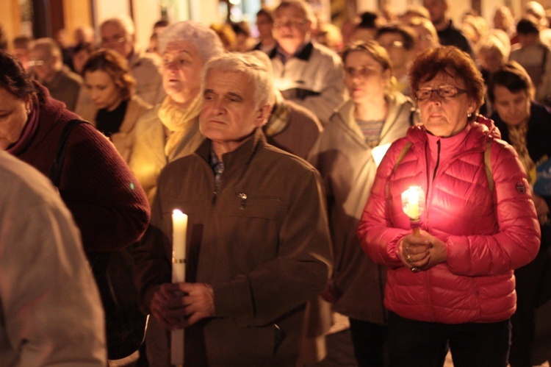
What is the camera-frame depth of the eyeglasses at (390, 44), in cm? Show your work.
Opposite edges: (379, 43), (403, 45)
Physical span parallel to the image plane ≈ 20.3 cm
Span in the image = √((403 - 379)² + (45 - 43)²) = 24 px
Focal length ≈ 890 px
Depth = focal length · physical span / span in the image = 890 · 20.3 / 24 = 752.8 cm
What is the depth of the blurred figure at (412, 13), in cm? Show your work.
Opposite edges: (399, 17), (429, 14)
Physical span parallel to the image plane ≈ 39.7 cm
Span in the image = √((429 - 399)² + (17 - 14)²) = 30 px
Depth = focal length · physical span / span in the image = 890 · 39.7 / 30 = 1177.8 cm
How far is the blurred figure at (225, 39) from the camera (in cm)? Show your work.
Opposite edges: (215, 22), (234, 50)
Physical span parallel to the image plane ≈ 35.0 cm
Span in the image = √((234 - 215)² + (50 - 22)²) = 34 px
Depth = focal length · physical span / span in the image = 890 · 35.0 / 34 = 916.2 cm
